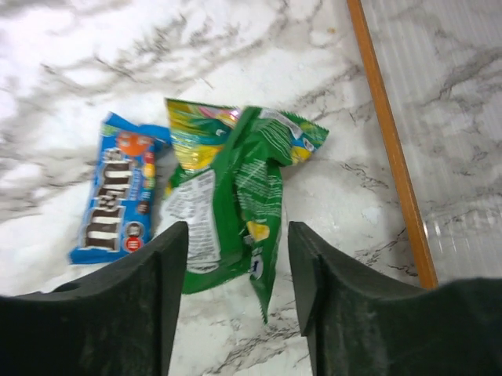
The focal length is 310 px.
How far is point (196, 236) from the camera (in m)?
0.207
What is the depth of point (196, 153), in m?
0.235
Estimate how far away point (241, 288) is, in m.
0.238
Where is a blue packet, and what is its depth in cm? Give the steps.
Position in the image: (118, 196)
Edge pixels: (92, 188), (153, 204)
Apparent span = sqrt((153 - 92)**2 + (204 - 188)**2) = 63 px
True span ~ 5.1 cm
Depth = focal length * true span / apparent span = 310 * 5.1 / 63 = 25.1 cm
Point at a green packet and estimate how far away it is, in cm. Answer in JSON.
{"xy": [235, 211], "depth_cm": 19.8}
